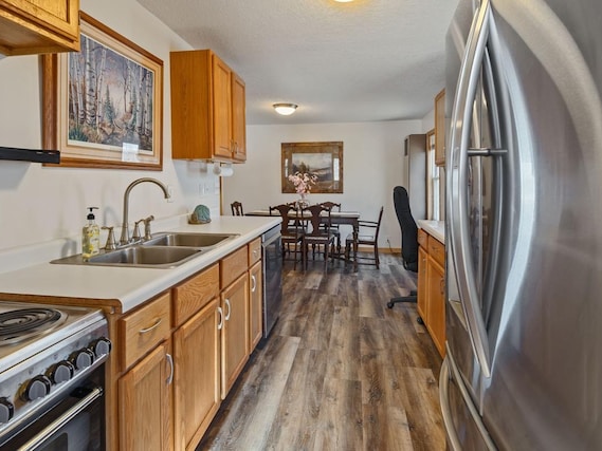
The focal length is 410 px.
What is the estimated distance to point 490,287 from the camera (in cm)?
82

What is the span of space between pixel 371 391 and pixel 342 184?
483 centimetres

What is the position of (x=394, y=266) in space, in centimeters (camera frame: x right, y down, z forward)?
(132, 59, 577)

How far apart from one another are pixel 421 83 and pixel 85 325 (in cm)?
417

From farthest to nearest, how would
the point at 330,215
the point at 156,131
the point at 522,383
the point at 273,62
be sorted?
the point at 330,215 > the point at 273,62 > the point at 156,131 > the point at 522,383

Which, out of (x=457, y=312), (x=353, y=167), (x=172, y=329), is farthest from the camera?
(x=353, y=167)

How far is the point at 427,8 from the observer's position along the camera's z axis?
2.52 meters

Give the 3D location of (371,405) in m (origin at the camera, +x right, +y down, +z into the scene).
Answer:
(0.38, 0.97, 2.18)

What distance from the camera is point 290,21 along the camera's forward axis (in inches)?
106

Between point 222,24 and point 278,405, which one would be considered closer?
point 278,405

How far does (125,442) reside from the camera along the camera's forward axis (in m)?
1.13

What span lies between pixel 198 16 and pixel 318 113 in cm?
352

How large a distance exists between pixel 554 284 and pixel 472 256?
0.24 metres

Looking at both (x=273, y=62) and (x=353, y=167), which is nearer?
(x=273, y=62)

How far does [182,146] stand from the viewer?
9.16 ft

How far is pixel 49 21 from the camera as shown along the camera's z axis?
1.23 m

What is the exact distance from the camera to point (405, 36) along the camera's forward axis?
297cm

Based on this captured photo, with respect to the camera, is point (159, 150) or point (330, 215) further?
point (330, 215)

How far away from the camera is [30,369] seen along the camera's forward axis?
817 mm

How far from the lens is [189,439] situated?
5.24 feet

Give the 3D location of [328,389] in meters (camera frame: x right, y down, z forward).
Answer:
(0.16, 0.94, 2.34)

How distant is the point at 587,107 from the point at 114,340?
1155mm

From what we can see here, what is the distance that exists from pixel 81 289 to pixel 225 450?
1.06m
